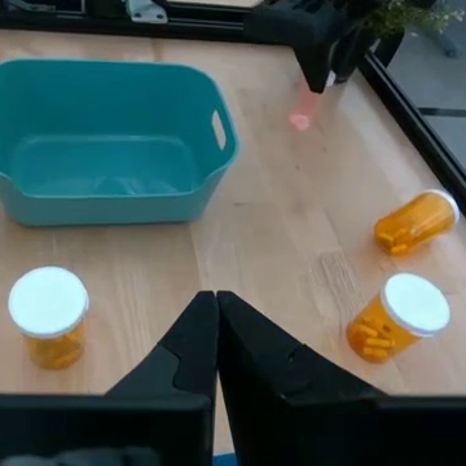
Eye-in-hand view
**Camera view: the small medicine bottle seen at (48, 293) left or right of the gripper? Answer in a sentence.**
For alignment with the small medicine bottle seen at (48, 293), the direction of travel is left.

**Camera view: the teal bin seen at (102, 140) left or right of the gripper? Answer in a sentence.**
For alignment with the teal bin seen at (102, 140), the direction of travel is left.

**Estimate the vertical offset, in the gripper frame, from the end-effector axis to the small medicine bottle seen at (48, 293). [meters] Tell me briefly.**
Move 0.064 meters down.

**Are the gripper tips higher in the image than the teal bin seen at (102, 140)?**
No.

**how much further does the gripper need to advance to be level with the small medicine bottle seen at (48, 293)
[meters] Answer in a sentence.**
The gripper's remaining advance to be level with the small medicine bottle seen at (48, 293) is 0.124 meters.

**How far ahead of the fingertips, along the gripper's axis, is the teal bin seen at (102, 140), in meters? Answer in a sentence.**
The teal bin seen at (102, 140) lies ahead of the gripper tips, along the gripper axis, by 0.342 meters.

